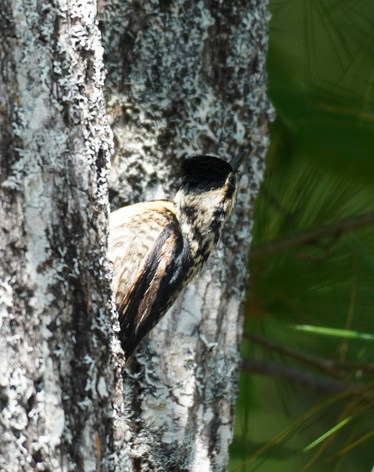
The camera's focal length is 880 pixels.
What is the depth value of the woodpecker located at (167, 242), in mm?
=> 466mm
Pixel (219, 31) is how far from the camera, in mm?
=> 446mm
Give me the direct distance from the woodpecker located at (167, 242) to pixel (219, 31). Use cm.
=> 11.2cm
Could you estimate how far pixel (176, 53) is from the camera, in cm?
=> 44.2cm
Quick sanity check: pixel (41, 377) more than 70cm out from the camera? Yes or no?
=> no
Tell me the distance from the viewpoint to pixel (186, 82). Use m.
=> 0.444m
